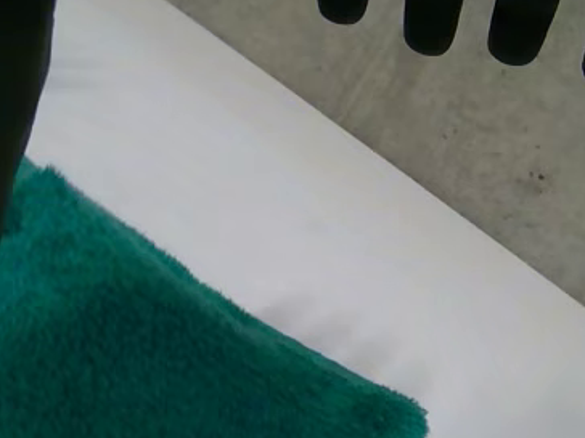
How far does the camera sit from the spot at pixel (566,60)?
about 59.2 cm
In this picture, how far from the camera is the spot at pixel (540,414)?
about 41.1 cm
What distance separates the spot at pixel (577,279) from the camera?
about 62.2 cm
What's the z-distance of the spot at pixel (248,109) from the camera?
about 58.9 cm
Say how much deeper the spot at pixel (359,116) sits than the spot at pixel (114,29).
about 12.0 cm
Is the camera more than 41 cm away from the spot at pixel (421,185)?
yep
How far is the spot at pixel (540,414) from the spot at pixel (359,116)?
about 39.3 cm
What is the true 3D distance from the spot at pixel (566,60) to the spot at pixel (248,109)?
about 29.9 cm
